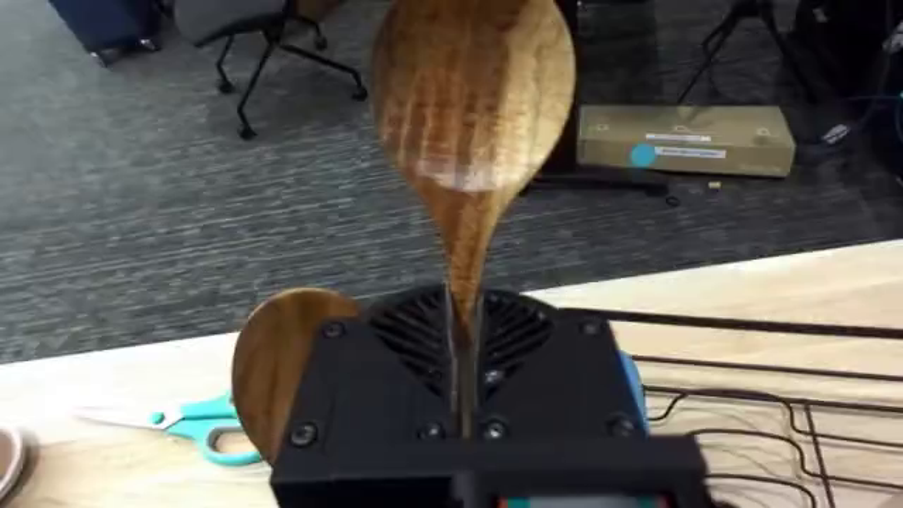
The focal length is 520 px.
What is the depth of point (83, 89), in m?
2.776
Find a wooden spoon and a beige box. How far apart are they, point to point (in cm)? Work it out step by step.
Wooden spoon: at (277, 336), depth: about 21.4 cm
Beige box: at (725, 140), depth: about 168.1 cm
Difference in the image plane: about 102.3 cm
Depth difference = 168.1 - 21.4 = 146.7 cm
Straight-line distance = sqrt(difference in the image plane^2 + depth difference^2) = sqrt(102.3^2 + 146.7^2) = 178.8 cm
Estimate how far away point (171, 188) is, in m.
2.104
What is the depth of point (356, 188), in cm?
195.1
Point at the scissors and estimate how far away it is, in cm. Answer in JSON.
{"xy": [202, 421], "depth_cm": 42.6}
